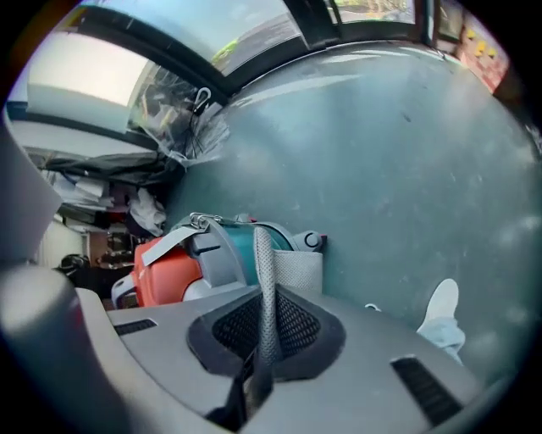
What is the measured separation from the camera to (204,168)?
0.764 m

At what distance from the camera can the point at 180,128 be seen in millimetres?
704

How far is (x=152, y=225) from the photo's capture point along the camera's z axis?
1024 millimetres

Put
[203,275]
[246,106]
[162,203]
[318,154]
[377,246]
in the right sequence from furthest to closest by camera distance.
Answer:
[162,203], [246,106], [318,154], [377,246], [203,275]

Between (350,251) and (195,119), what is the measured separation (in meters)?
1.274

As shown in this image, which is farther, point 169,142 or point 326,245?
point 169,142

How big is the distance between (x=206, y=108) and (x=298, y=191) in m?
1.008

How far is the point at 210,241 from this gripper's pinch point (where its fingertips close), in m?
0.091

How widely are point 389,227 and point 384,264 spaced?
0.109 metres

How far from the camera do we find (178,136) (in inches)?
28.21

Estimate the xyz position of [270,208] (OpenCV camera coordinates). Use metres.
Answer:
(-0.001, -0.044, 0.500)

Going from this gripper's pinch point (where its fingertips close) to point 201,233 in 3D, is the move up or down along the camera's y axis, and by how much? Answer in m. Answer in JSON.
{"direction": "up", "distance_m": 0.033}

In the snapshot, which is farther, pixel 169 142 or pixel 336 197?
pixel 169 142

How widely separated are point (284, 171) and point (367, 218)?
33.1cm

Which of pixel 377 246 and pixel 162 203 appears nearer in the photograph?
pixel 377 246

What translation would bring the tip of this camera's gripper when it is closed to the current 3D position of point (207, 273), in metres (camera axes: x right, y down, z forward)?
(-0.074, 0.017, 0.042)

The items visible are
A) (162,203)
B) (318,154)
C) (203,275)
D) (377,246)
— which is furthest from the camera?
(162,203)

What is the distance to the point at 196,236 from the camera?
0.514 feet

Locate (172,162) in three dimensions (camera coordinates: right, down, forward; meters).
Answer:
(-0.788, -0.457, 0.826)

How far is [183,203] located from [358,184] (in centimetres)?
109.5

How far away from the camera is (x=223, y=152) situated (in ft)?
2.217

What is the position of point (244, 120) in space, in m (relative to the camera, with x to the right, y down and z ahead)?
(-0.152, -0.568, 0.623)

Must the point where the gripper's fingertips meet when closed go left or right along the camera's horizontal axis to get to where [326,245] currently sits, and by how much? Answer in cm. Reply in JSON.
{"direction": "right", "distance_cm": 18.6}

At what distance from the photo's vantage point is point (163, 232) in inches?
43.61

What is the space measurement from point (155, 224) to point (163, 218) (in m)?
0.102

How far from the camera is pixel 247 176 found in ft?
1.867

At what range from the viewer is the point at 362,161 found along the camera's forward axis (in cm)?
34.3
